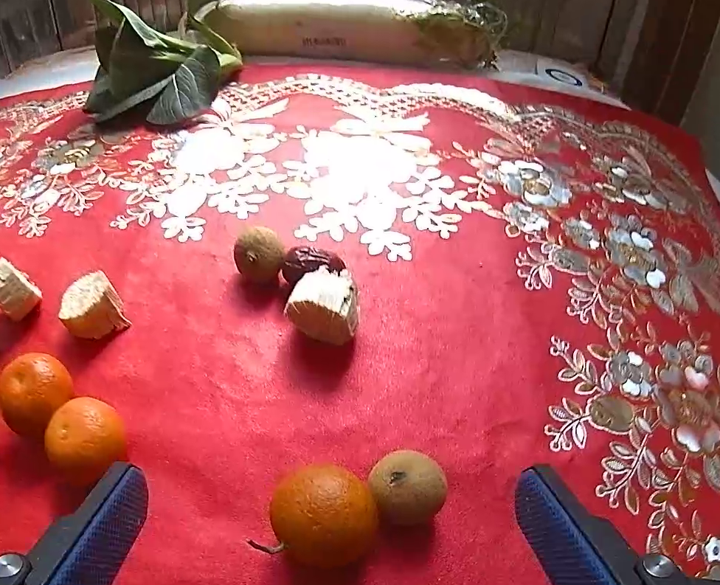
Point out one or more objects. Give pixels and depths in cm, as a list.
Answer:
- tangerine (322, 515): 11.4 cm
- longan (407, 487): 12.9 cm

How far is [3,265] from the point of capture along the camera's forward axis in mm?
169

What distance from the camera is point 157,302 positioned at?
0.642ft

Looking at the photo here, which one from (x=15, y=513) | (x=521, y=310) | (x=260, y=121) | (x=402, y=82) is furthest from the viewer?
(x=402, y=82)

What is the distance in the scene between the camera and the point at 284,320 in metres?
0.19

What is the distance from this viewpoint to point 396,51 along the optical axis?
38.5 centimetres

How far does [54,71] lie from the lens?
1.408 feet

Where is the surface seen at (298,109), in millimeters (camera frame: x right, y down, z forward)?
(-44, -139, 322)

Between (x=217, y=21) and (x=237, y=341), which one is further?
(x=217, y=21)

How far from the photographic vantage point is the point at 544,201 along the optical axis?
10.62 inches

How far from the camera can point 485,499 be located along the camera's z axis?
14.7cm

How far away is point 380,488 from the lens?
132 mm

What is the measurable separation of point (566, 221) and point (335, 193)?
0.14 m

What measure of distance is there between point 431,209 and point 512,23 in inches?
17.50

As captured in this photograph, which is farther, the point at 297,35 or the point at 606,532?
the point at 297,35

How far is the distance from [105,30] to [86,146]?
0.384ft

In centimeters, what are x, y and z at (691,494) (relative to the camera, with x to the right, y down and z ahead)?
(15.0, 8.3, 14.7)

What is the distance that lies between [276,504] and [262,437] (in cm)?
4.0
